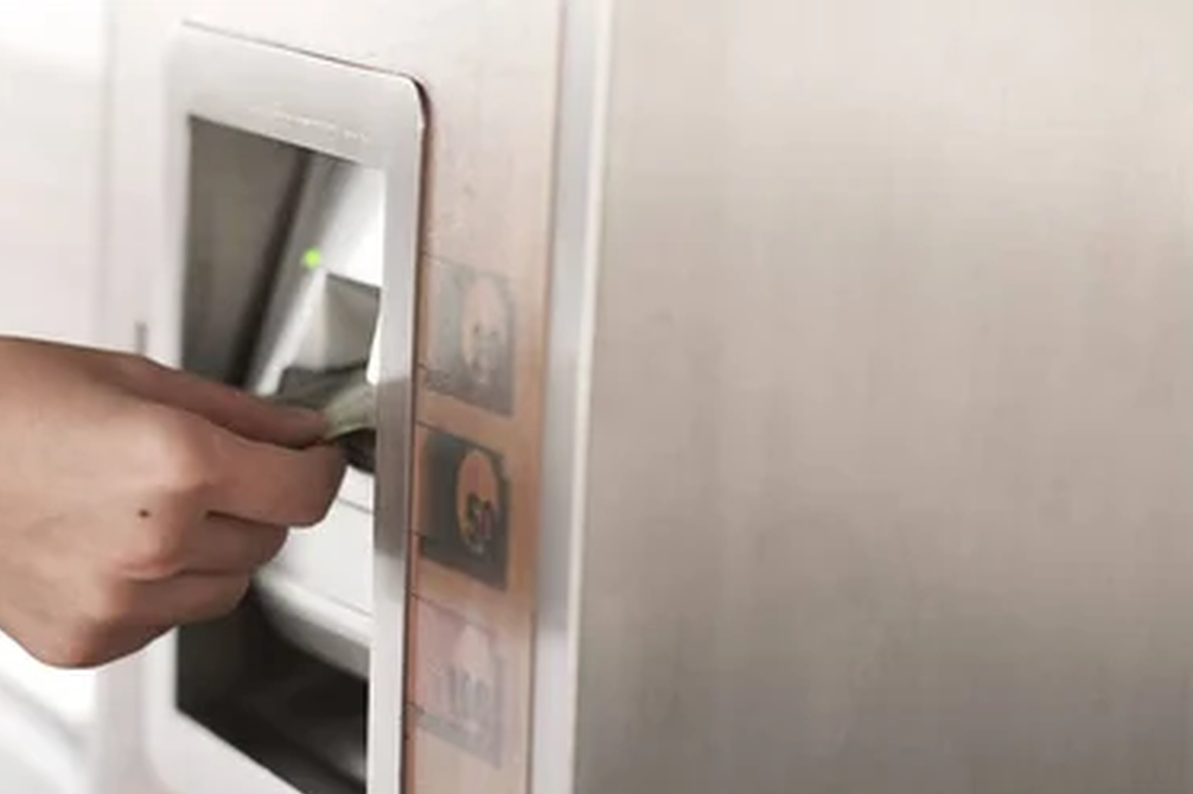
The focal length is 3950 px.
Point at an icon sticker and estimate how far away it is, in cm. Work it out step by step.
Pixel: (457, 680)
Edge pixels: (435, 604), (480, 757)
Size in pixels = sqrt((480 - 435)^2 + (757 - 604)^2) = 159 px
True size ≈ 3.3 cm
Depth = focal length * true size / size in pixels = 3950 * 3.3 / 159 = 82.0 cm
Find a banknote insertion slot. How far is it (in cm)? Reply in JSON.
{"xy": [326, 352], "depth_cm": 89.8}
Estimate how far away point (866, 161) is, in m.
0.77
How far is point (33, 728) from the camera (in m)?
1.04
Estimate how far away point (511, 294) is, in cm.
77.7
